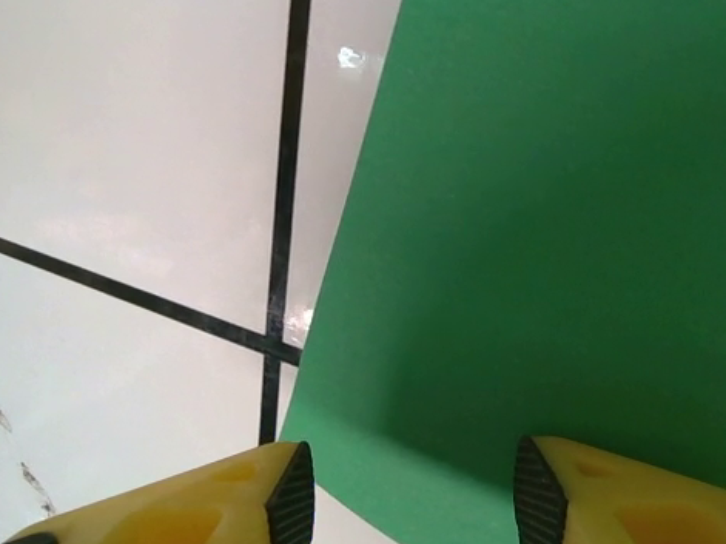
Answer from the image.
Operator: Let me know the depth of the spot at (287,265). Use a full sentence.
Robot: Judging by eye, the spot at (287,265) is 0.110 meters from the camera.
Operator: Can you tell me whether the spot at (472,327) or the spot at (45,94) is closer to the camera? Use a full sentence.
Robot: Between the spot at (472,327) and the spot at (45,94), the one that comes first in depth is the spot at (472,327).
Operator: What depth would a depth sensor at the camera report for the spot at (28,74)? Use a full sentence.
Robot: The spot at (28,74) appears at a camera distance of 0.129 meters.
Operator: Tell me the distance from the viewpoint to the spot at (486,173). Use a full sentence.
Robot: The distance from the camera to the spot at (486,173) is 0.088 meters.
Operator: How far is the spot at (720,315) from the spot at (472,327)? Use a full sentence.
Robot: The 3D distance between the spot at (720,315) and the spot at (472,327) comes to 0.035 meters.
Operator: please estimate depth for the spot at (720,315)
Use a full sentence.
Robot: The depth of the spot at (720,315) is 0.079 meters.
